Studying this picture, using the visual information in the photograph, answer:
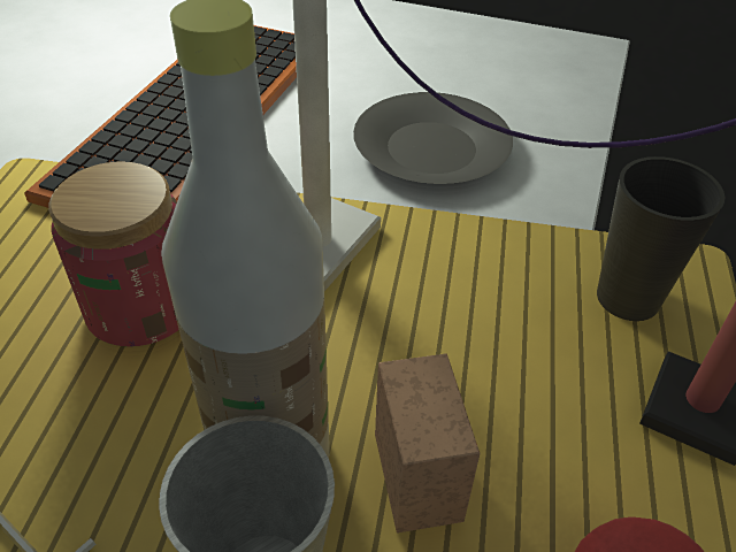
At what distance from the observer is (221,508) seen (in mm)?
407

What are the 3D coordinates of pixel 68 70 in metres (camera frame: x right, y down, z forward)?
(-0.332, -0.228, 0.822)

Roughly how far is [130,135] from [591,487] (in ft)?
1.685

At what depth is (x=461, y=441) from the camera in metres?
0.402

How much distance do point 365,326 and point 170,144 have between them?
280 mm

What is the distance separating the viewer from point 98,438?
490 mm

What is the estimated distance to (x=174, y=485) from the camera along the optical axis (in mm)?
358

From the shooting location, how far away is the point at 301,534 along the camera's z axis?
424 millimetres

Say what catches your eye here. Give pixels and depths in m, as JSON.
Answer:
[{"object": "cup", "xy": [652, 236], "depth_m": 0.504}, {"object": "plate", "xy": [431, 138], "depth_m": 0.735}, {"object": "jar", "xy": [116, 250], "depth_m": 0.478}, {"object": "box", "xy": [424, 442], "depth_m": 0.401}]

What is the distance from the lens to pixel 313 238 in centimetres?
34.5

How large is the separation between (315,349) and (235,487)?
93 millimetres

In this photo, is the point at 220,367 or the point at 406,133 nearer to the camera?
the point at 220,367

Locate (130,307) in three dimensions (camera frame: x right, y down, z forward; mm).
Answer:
(-164, 22, 510)

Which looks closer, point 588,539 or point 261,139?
point 261,139

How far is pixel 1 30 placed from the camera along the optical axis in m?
0.884

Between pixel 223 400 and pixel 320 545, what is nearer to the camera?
pixel 320 545

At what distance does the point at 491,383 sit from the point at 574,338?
0.080 meters

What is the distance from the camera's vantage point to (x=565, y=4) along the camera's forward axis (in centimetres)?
261.8
